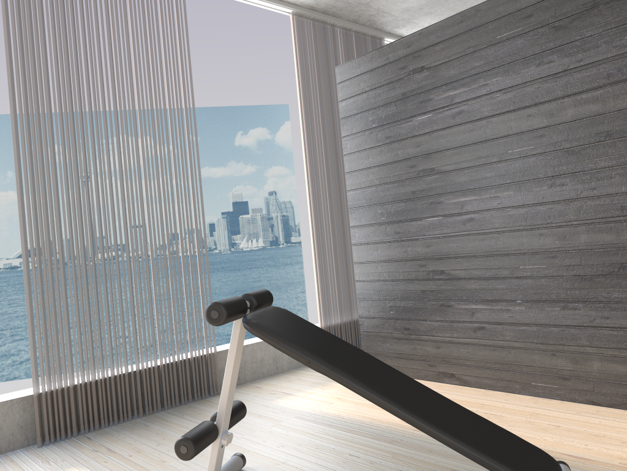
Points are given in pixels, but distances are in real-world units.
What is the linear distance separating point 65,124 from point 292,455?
213 cm

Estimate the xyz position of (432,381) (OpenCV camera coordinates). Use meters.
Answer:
(0.74, 0.90, 3.36)

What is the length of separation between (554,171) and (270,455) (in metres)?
1.94

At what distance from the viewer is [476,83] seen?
3.03 meters

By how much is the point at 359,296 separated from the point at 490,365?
1.03 m

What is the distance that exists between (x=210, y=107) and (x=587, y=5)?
1246 inches

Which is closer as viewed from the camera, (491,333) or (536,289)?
(536,289)

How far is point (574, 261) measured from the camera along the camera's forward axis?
268cm

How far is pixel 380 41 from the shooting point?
491cm

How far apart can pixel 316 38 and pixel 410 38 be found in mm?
1242

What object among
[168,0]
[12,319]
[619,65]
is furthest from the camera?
[12,319]

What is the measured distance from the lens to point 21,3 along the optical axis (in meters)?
2.90

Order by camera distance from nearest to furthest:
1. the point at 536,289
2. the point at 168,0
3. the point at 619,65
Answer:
the point at 619,65
the point at 536,289
the point at 168,0

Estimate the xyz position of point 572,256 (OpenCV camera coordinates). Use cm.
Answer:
(128, 10, 269)

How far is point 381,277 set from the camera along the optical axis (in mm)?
3619

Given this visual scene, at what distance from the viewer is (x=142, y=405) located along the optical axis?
3.23 m

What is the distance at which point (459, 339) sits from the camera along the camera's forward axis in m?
3.20

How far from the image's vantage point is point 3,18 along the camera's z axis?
2842 mm

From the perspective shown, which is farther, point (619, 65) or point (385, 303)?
point (385, 303)

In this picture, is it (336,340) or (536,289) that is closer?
(336,340)

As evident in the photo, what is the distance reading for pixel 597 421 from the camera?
2.45m

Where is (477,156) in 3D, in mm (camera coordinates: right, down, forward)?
(919, -445, 3046)

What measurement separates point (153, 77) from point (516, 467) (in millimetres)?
2918
